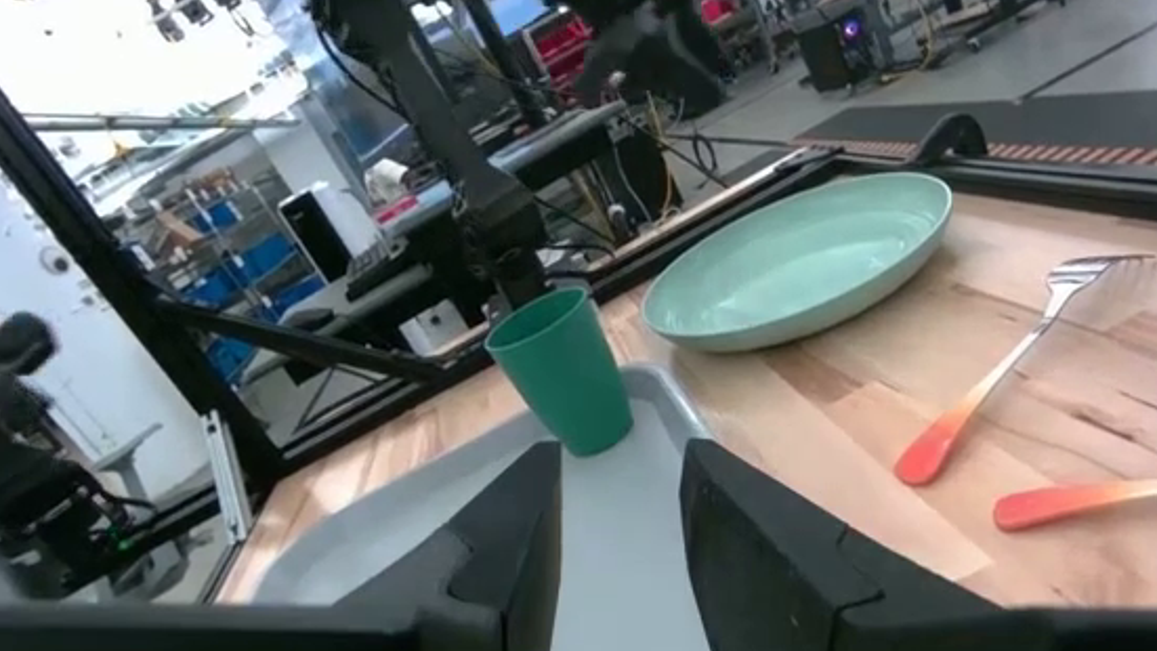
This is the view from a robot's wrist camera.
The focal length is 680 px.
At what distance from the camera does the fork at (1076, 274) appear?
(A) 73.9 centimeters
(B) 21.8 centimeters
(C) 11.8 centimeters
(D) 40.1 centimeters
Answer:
(D)
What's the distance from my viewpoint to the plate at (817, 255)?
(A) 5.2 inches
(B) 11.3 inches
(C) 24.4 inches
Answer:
(C)
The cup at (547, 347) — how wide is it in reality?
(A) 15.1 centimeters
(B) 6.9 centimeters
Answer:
(B)
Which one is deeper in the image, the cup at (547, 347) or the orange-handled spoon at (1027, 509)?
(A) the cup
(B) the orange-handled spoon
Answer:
(A)
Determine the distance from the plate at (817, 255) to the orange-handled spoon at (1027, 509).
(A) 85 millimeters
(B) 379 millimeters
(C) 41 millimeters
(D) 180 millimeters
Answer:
(B)
